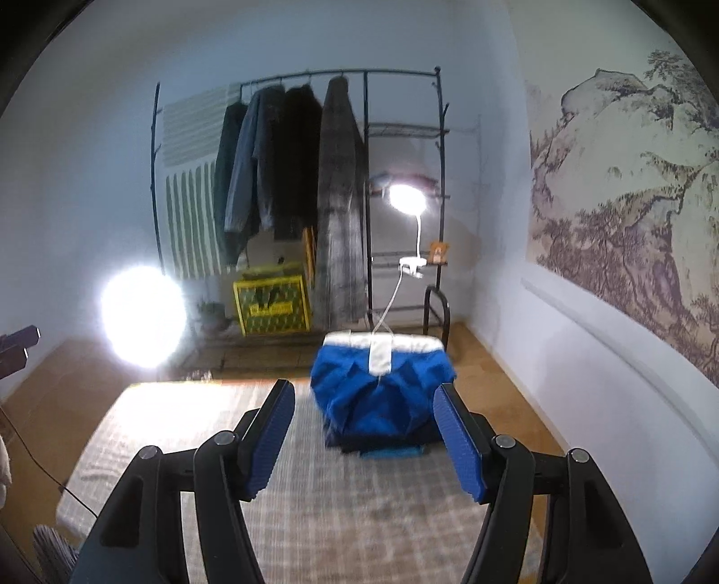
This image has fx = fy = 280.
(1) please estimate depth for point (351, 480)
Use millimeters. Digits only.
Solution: 513
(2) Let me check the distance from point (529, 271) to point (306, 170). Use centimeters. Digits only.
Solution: 110.1
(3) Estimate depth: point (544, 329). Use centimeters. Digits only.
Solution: 105.4
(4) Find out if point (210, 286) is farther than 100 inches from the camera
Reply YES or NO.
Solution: NO
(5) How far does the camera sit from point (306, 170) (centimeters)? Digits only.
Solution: 100.8
